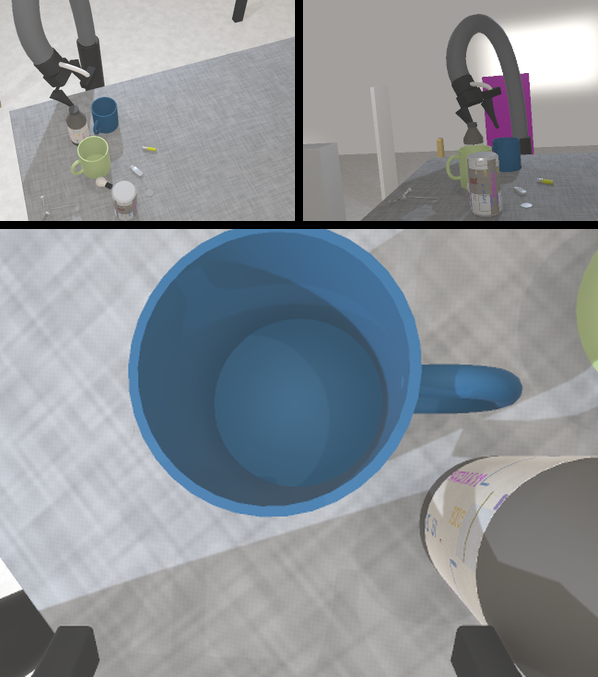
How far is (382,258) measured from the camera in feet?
0.725

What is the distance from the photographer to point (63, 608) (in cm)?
23.4

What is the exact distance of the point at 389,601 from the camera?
0.721 feet

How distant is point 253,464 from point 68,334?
116mm

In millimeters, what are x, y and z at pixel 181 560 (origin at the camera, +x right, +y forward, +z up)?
(-57, 228, -52)

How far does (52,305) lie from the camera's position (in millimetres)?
235

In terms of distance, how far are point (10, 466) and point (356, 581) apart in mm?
183

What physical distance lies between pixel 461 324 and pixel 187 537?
15.9cm

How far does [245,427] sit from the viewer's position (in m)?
0.222

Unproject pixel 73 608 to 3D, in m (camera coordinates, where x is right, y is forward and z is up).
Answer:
(-0.114, 0.233, -0.079)

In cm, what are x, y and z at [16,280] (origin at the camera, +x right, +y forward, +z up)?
(-14.5, 23.7, 8.9)

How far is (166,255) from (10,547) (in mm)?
167

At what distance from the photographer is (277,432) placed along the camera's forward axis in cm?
22.1

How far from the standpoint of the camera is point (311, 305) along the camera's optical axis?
0.652 feet

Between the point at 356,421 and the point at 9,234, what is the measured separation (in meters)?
0.202

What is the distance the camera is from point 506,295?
0.216 metres

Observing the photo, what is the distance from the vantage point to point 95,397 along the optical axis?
233 millimetres
